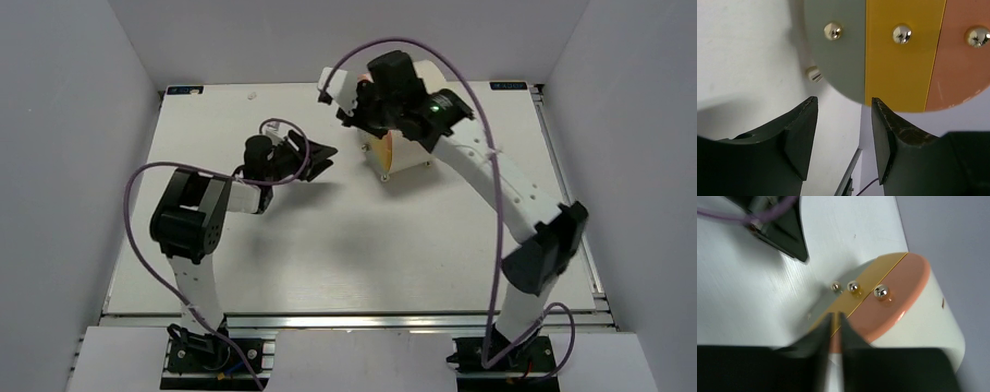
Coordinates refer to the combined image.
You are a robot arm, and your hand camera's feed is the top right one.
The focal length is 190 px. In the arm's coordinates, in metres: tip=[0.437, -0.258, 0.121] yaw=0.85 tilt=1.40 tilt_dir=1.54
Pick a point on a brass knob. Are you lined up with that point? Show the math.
Brass knob: at (901, 34)
Where the gripper would land if lowered vertically: (735, 93)
Error right in the image: about 0.067 m
Error up in the image: about 0.051 m
Image right, in the arm's axes = (cos(yaw), sin(yaw)) = (cos(0.85), sin(0.85)) = (0.660, 0.751)
Image up, in the arm's axes = (-sin(yaw), cos(yaw)) = (-0.751, 0.660)
Move = error right * image right + error up * image up = 0.067 * (0.660, 0.751) + 0.051 * (-0.751, 0.660) = (0.006, 0.084) m
New position = tip + move = (0.437, -0.258) + (0.006, 0.084) = (0.443, -0.174) m
Distance to move = sqrt(0.006^2 + 0.084^2) = 0.084 m
Lined up (within 0.02 m)? 0.084 >= 0.02, so no
